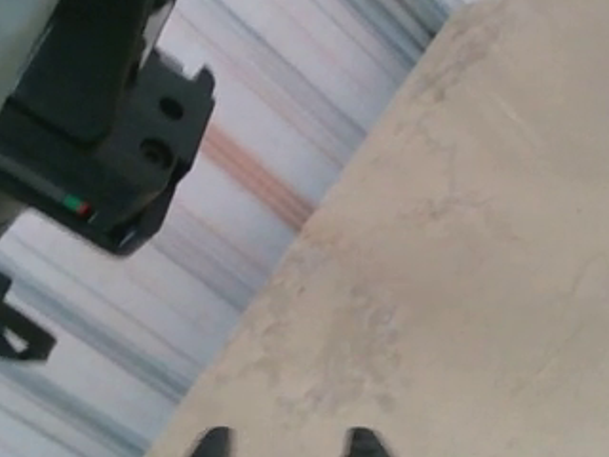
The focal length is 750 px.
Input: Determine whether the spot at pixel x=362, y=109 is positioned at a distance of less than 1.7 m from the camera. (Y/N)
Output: Y
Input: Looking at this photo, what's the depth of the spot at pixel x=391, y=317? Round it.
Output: 0.54 m
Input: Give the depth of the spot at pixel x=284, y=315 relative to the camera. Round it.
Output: 0.66 m
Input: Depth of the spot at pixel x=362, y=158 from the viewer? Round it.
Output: 0.74 m
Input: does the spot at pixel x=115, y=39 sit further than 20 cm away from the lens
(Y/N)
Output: N
